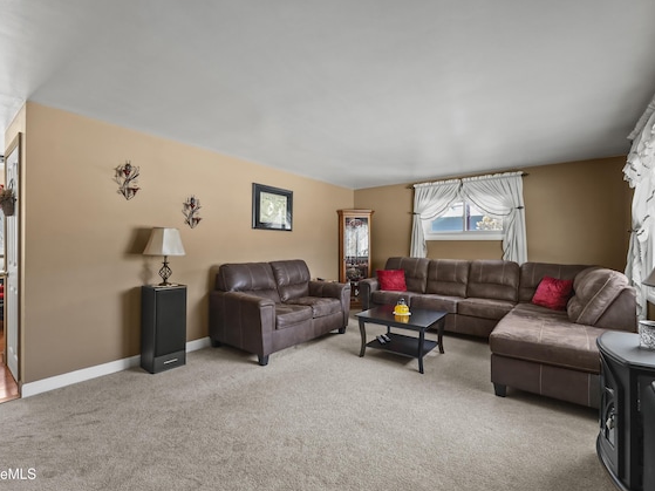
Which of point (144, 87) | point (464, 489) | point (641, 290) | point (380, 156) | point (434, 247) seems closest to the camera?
point (464, 489)

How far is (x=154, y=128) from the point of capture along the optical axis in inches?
127

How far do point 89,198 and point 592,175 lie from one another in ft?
20.1

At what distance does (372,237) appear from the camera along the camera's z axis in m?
6.47

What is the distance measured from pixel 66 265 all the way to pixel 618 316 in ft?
16.4

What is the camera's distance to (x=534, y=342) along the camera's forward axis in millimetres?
2559

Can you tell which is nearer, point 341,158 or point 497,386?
point 497,386

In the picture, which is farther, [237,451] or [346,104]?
[346,104]

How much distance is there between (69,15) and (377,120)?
233cm

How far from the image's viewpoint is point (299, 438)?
6.65 ft

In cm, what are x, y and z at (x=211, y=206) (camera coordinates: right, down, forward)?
(-148, -49, 398)

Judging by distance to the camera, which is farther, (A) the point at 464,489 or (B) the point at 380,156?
(B) the point at 380,156

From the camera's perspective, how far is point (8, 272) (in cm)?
303

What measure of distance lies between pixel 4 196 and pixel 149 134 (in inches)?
54.7

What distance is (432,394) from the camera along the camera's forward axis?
266cm

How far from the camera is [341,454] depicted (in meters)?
1.88

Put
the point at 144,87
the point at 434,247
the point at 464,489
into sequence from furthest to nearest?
the point at 434,247
the point at 144,87
the point at 464,489

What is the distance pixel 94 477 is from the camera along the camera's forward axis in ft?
5.44

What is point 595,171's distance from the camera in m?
4.40

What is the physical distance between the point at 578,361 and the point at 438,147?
8.61 feet

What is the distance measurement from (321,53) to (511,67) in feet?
4.22

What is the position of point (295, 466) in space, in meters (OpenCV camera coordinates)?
(-0.18, 1.25, 1.77)

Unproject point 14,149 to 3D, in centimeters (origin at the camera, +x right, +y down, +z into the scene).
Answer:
(-283, -87, 279)
